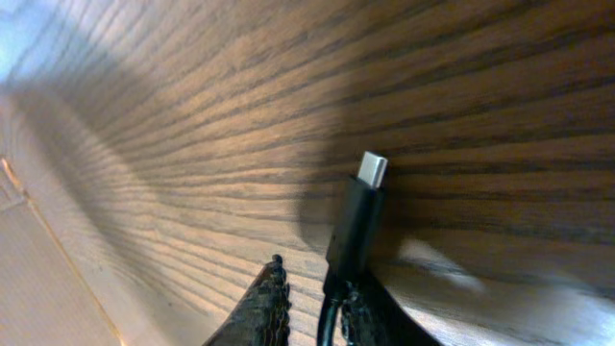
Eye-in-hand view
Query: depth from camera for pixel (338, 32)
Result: 0.066 m.
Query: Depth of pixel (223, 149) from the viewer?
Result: 0.112 m.
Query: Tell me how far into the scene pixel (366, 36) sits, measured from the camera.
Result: 0.063 m.
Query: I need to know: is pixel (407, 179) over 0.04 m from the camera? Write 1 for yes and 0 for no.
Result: 1
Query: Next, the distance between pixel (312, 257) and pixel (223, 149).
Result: 0.049 m.
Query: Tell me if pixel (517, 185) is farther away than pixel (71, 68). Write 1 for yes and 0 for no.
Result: 0
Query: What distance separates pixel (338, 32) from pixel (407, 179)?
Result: 0.036 m.
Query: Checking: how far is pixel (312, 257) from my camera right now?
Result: 0.106 m.
